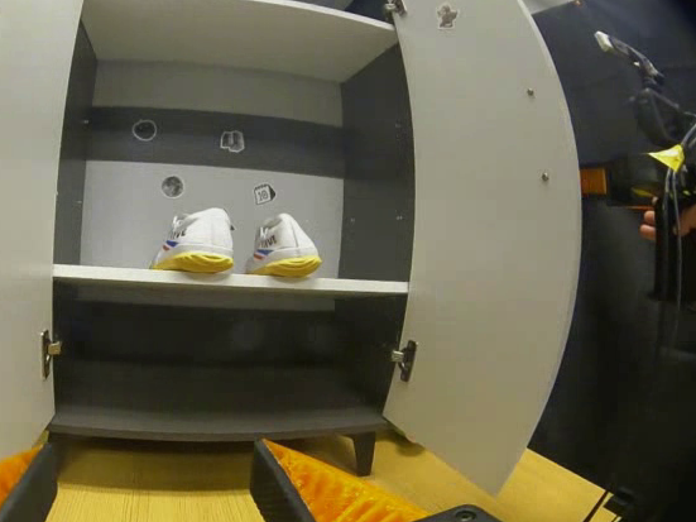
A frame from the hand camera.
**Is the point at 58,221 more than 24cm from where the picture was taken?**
yes

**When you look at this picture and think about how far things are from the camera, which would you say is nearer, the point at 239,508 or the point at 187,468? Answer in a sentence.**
The nearer to the camera, of the point at 239,508 and the point at 187,468, is the point at 239,508.

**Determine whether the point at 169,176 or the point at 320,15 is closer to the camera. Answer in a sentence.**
Comparing the point at 169,176 and the point at 320,15, the smaller distance from the camera belongs to the point at 320,15.

